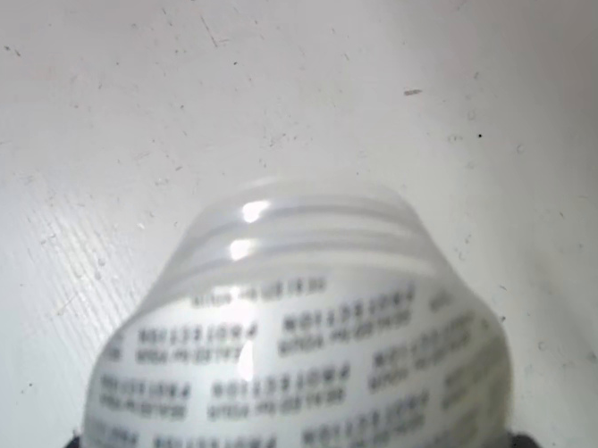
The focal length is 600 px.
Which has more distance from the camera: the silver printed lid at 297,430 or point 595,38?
point 595,38
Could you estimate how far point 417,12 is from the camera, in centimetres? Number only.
28.7
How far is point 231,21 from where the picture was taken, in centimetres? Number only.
29.4
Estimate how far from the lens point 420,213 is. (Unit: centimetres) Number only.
28.8
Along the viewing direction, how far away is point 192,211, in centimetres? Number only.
29.6
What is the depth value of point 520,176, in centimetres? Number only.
28.4
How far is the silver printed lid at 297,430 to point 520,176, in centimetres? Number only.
24.0
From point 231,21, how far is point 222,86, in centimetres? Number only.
3.1
